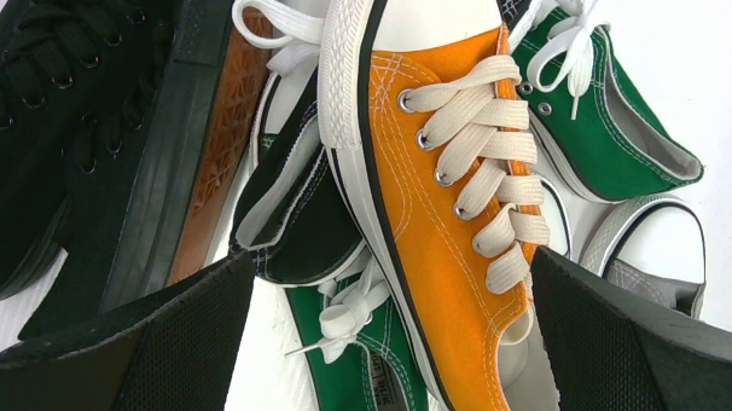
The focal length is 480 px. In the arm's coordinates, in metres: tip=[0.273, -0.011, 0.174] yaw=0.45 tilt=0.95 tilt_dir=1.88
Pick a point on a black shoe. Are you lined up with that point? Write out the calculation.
Black shoe: at (151, 172)
Where the gripper would land, going straight down: (357, 248)
Offset right in the picture ≈ -0.093 m
Offset up in the picture ≈ 0.036 m
Picture right, in the arm's axes = (cos(yaw), sin(yaw)) = (cos(0.45), sin(0.45)) = (0.900, 0.435)
Picture up, in the arm's axes = (-sin(yaw), cos(yaw)) = (-0.435, 0.900)
Move = offset right × picture right + offset up × picture up = -0.093 × (0.900, 0.435) + 0.036 × (-0.435, 0.900) = (-0.099, -0.008) m
Target = tip + move = (0.273, -0.011) + (-0.099, -0.008) = (0.174, -0.019) m
Distance to move = √((-0.099)² + (-0.008)²) = 0.099 m
Lined up (within 0.02 m)? 0.099 ≥ 0.02, so no
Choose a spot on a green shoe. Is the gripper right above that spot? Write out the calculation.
Green shoe: at (599, 133)
Where the gripper would land, going straight down: (357, 248)
Offset right in the picture ≈ 0.151 m
Offset up in the picture ≈ 0.066 m
Picture right, in the arm's axes = (cos(yaw), sin(yaw)) = (cos(0.45), sin(0.45)) = (0.900, 0.435)
Picture up, in the arm's axes = (-sin(yaw), cos(yaw)) = (-0.435, 0.900)
Move = offset right × picture right + offset up × picture up = 0.151 × (0.900, 0.435) + 0.066 × (-0.435, 0.900) = (0.107, 0.125) m
Target = tip + move = (0.273, -0.011) + (0.107, 0.125) = (0.380, 0.114) m
Distance to move = √(0.107² + 0.125²) = 0.165 m
Lined up (within 0.02 m)? 0.165 ≥ 0.02, so no
